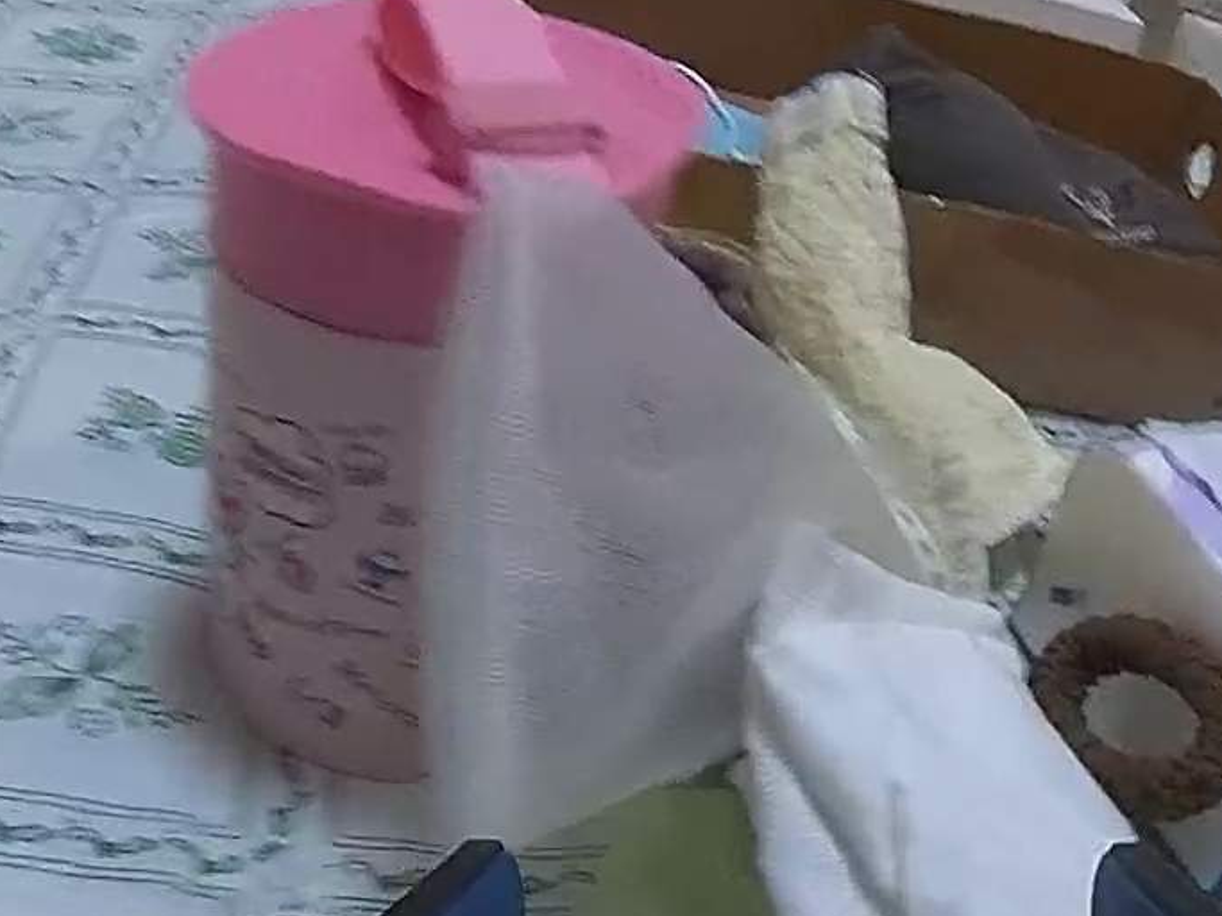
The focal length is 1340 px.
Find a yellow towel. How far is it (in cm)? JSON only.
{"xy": [904, 360], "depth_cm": 31.6}
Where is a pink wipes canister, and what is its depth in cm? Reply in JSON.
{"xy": [349, 414], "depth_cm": 21.1}
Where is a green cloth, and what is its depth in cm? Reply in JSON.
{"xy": [707, 897], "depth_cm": 25.4}
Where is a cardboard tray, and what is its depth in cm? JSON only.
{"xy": [1137, 306], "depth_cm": 41.1}
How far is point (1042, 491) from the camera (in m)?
0.353
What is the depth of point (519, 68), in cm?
19.6
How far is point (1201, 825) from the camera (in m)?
0.281
